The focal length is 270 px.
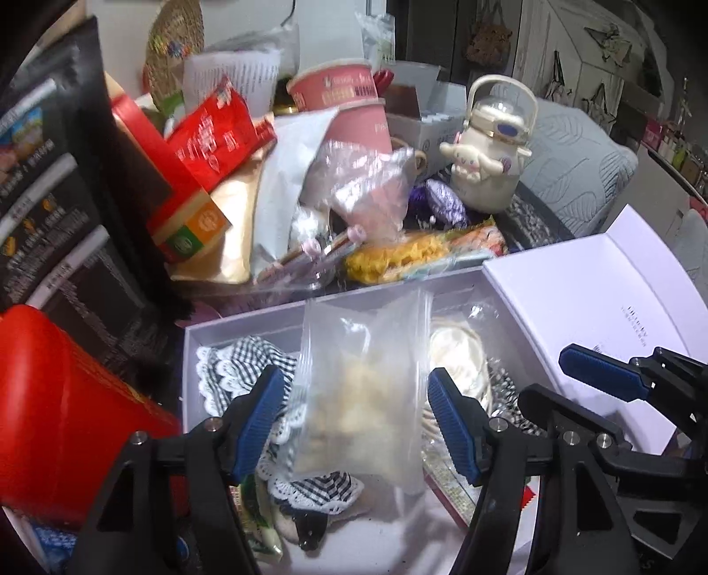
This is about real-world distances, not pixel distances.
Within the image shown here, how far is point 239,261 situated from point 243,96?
202 millimetres

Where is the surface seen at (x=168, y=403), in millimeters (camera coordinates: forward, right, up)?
(172, -150, -85)

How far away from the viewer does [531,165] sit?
1.461 ft

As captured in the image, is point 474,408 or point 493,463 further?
point 474,408

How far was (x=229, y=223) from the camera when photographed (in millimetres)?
155

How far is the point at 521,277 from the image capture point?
182 mm

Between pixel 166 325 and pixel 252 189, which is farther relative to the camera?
pixel 252 189

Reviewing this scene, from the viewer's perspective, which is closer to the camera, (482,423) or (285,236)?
(482,423)

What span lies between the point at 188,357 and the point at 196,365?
1.0cm

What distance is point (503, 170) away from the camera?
26.8 centimetres

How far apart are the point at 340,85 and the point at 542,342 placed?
253 mm

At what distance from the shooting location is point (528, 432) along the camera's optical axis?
0.467 feet

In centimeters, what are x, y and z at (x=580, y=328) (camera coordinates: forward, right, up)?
(14.8, 16.9, -2.2)

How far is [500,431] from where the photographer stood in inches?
2.73

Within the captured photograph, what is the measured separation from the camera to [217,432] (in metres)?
0.069

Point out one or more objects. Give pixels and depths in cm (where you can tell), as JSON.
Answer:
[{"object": "pale open box", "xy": [248, 319], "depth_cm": 16.2}, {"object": "red canister", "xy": [67, 416]}]

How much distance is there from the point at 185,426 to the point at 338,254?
0.142 meters

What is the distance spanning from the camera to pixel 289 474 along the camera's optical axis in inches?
4.02
